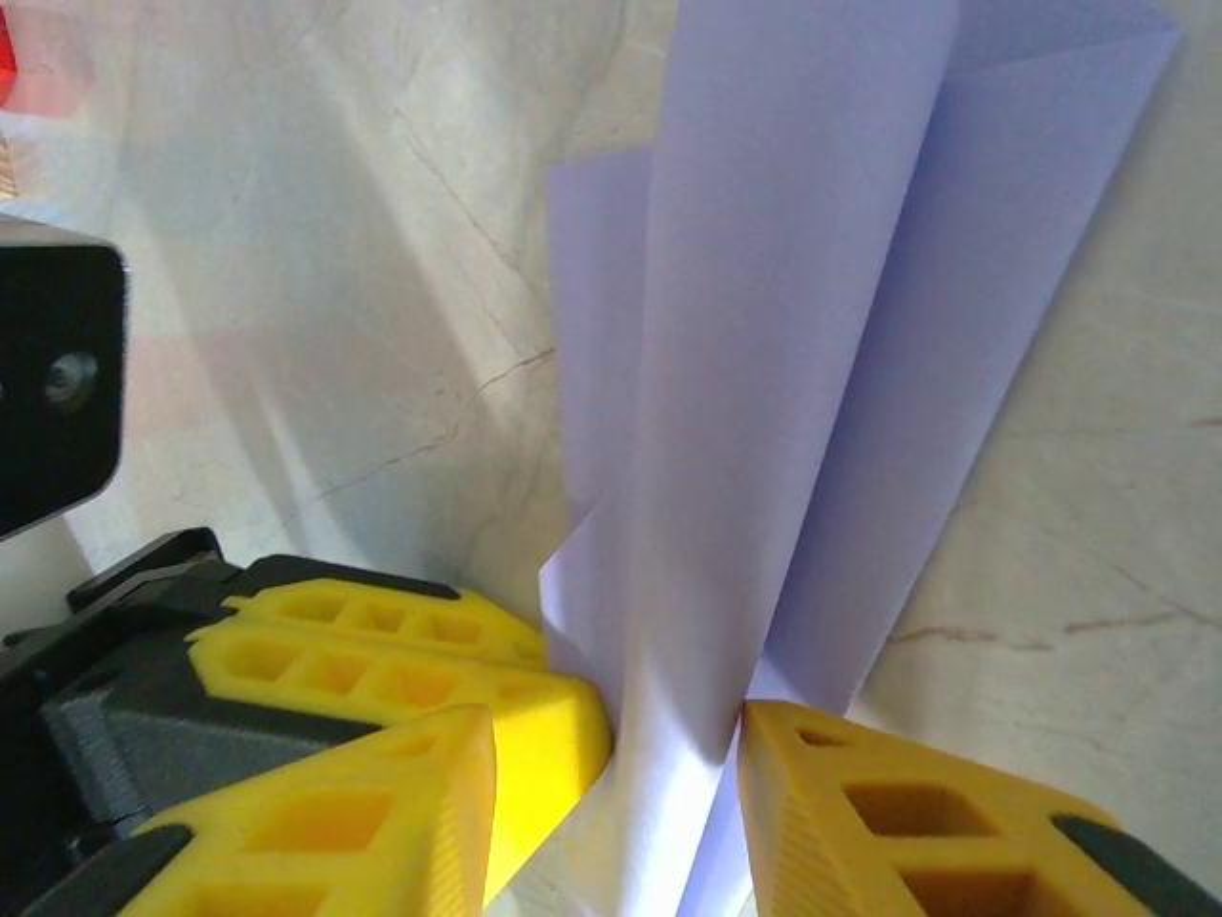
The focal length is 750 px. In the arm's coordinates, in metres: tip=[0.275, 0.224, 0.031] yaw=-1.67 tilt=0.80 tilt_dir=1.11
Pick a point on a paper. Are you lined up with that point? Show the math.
Paper: pixel (728, 258)
Spot straight below the gripper: (659, 717)
Gap right in the image: about 0.011 m
Gap up in the image: about 0.057 m
Image right, in the arm's axes = (cos(yaw), sin(yaw)) = (cos(-1.67), sin(-1.67)) = (-0.099, -0.995)
Image up, in the arm's axes = (-sin(yaw), cos(yaw)) = (0.995, -0.099)
Move = gap right * image right + gap up * image up = 0.011 * (-0.099, -0.995) + 0.057 * (0.995, -0.099) = (0.056, -0.017) m
Target = tip + move = (0.275, 0.224) + (0.056, -0.017) = (0.331, 0.207) m
Length of the move = sqrt(0.056^2 + (-0.017)^2) = 0.059 m
Lined up (within 0.02 m)? 0.059 >= 0.02, so no
